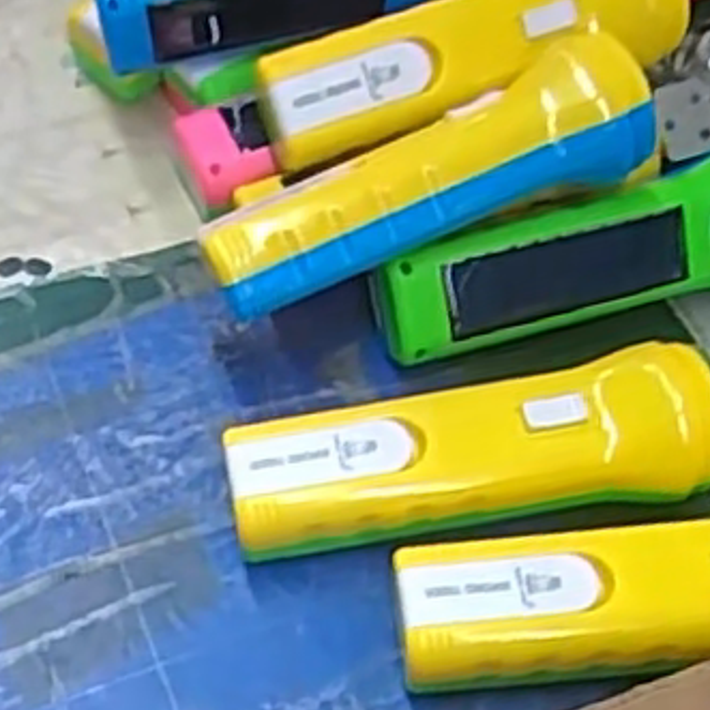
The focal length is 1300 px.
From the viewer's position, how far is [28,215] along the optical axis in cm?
50.9

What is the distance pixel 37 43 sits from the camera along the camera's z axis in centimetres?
56.7

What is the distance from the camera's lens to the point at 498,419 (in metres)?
0.418

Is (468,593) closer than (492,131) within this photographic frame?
Yes

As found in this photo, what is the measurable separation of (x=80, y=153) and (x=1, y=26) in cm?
9.1

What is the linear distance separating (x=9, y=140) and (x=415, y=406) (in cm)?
21.9

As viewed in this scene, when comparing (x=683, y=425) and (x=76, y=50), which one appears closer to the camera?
(x=683, y=425)

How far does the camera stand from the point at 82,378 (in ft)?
1.516

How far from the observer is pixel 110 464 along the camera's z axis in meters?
0.441

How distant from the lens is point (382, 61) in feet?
1.540

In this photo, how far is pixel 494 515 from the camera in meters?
0.418

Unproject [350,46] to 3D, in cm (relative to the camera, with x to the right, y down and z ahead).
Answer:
(-0.2, -10.9, 46.7)

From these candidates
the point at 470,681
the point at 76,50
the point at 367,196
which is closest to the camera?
the point at 470,681

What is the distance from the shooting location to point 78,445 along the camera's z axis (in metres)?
0.443

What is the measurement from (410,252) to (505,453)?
79 millimetres

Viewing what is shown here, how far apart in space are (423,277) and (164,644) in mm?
153

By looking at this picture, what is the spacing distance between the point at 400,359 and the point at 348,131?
0.273ft

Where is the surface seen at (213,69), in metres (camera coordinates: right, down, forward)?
(-0.056, -0.113, 0.520)

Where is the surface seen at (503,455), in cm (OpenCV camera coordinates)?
(4.7, 3.2, 41.3)

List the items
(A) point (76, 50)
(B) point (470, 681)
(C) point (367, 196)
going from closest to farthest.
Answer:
1. (B) point (470, 681)
2. (C) point (367, 196)
3. (A) point (76, 50)

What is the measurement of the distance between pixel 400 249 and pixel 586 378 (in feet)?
0.247

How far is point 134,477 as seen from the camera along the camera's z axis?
43.9 cm

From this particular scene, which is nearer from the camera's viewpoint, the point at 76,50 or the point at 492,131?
the point at 492,131
